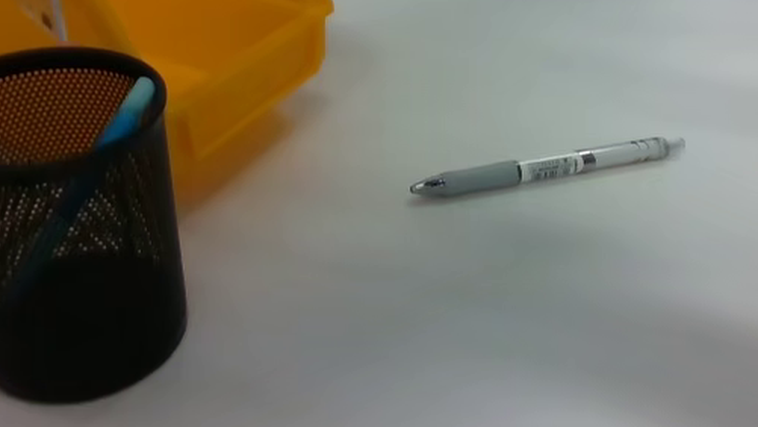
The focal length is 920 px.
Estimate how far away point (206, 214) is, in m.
0.437
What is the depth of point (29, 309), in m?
0.316
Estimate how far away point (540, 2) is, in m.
0.659
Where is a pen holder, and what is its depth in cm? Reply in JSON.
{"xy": [55, 230], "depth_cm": 30.2}
